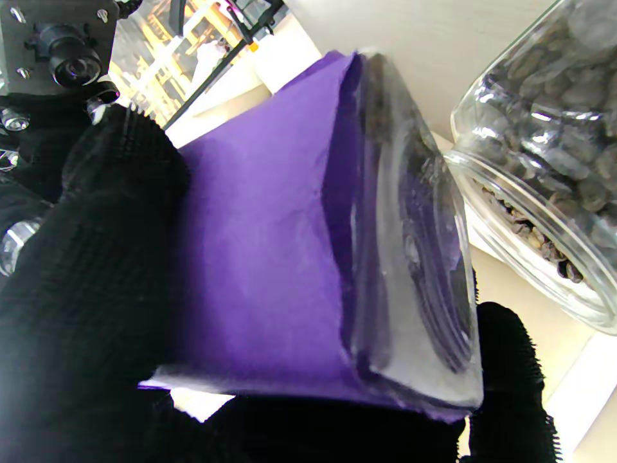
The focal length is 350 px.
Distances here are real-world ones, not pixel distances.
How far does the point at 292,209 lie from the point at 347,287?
0.02m

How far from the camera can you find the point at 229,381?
0.06 metres

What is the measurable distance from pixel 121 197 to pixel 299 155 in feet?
0.11

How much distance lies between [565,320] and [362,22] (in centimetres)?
48.4

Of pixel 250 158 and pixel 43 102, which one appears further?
pixel 43 102

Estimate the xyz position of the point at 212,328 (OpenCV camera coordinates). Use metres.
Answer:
(-0.017, 0.018, 0.062)

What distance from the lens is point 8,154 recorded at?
0.16m

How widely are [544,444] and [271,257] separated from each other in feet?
0.35

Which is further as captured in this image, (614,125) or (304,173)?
(614,125)

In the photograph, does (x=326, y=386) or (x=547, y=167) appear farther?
(x=547, y=167)

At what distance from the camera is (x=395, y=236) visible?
0.229 feet

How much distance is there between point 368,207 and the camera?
64 mm

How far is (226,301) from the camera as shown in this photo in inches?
2.46

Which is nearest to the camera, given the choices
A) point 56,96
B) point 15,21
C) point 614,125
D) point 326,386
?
point 326,386

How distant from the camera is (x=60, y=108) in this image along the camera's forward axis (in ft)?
0.52

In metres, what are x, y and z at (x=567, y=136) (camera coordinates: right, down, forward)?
(0.073, -0.027, 0.102)

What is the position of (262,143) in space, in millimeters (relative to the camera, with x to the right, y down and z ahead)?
(-9, -18, 71)

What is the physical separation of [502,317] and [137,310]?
11.1 cm

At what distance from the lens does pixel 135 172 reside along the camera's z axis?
0.07 metres

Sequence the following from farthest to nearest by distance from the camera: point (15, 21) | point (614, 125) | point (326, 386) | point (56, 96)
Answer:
point (56, 96)
point (15, 21)
point (614, 125)
point (326, 386)

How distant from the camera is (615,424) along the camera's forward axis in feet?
0.98

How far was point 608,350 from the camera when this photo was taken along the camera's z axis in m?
0.33

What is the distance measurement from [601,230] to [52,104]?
21.3 cm
